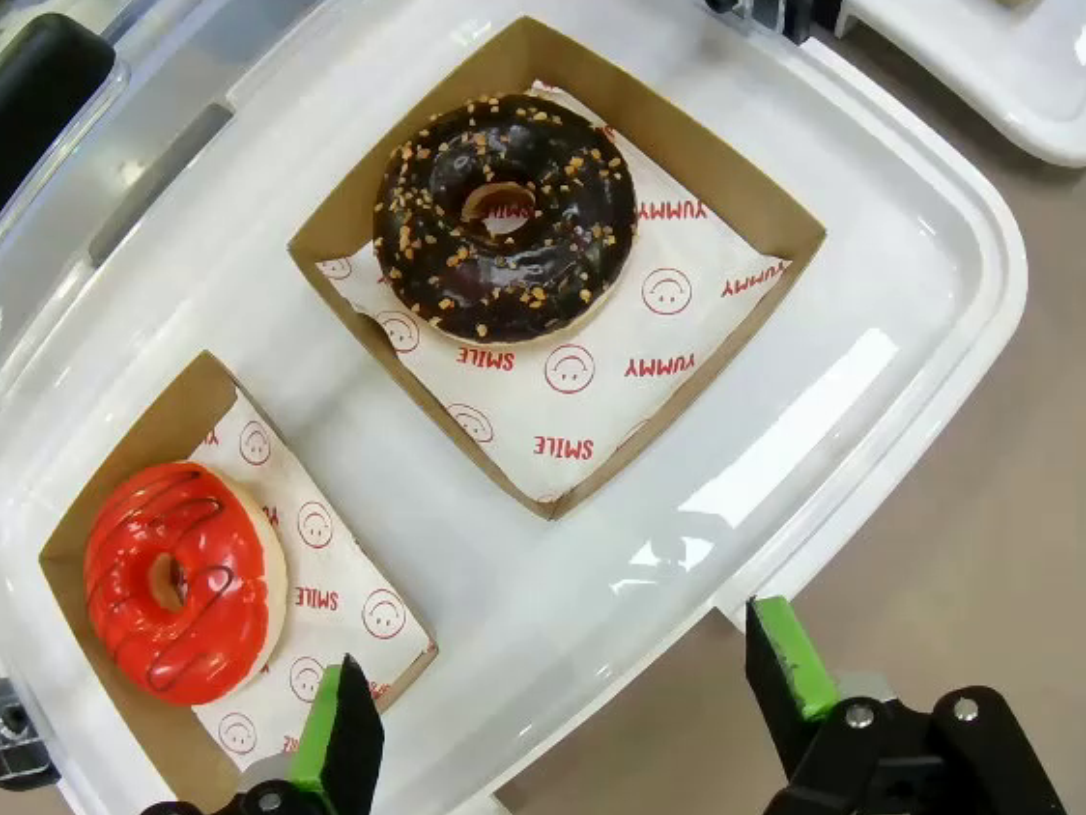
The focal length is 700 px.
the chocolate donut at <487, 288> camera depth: 22 centimetres
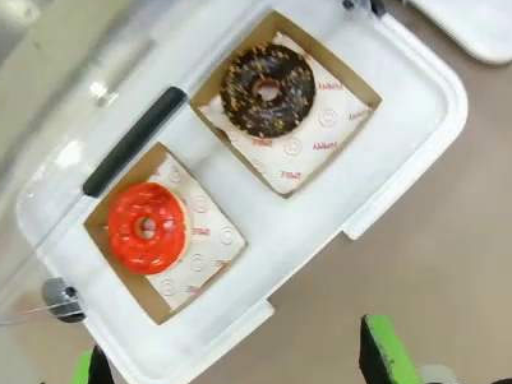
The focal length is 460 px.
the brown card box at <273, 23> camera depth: 44 centimetres
